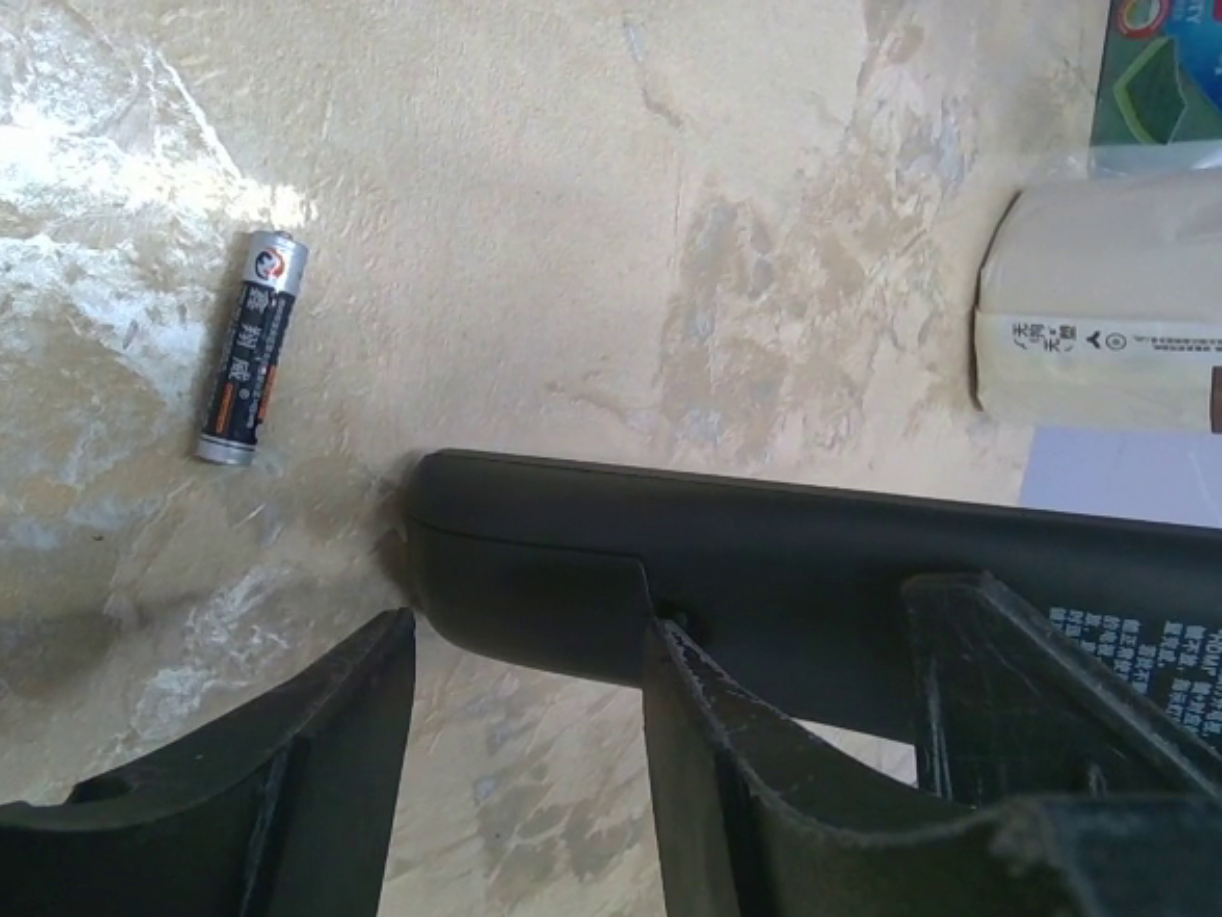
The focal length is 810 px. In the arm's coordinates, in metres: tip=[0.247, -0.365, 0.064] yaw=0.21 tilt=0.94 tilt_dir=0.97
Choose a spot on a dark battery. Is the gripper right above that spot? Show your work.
Dark battery: pixel (273, 271)
Going straight down, the gripper lands at: (419, 593)
Offset right in the image ≈ -0.023 m
Offset up in the image ≈ 0.065 m
Image right, in the arm's axes = (cos(yaw), sin(yaw)) = (cos(0.21), sin(0.21)) = (0.978, 0.208)
Image up, in the arm's axes = (-sin(yaw), cos(yaw)) = (-0.208, 0.978)
Move = offset right · image right + offset up · image up = -0.023 · (0.978, 0.208) + 0.065 · (-0.208, 0.978) = (-0.036, 0.059) m
New position = tip + move = (0.247, -0.365) + (-0.036, 0.059) = (0.211, -0.306) m
Distance to move = √((-0.036)² + 0.059²) = 0.069 m
Lined up (within 0.02 m)? 0.069 ≥ 0.02, so no
